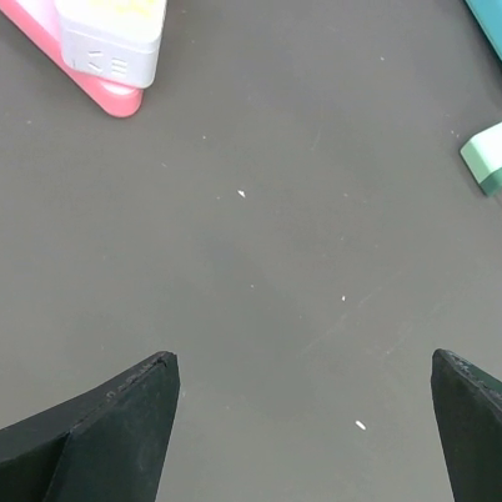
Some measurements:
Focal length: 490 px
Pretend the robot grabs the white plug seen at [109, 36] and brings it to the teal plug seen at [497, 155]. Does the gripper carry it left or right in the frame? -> right
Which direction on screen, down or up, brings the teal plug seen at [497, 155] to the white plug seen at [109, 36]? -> up
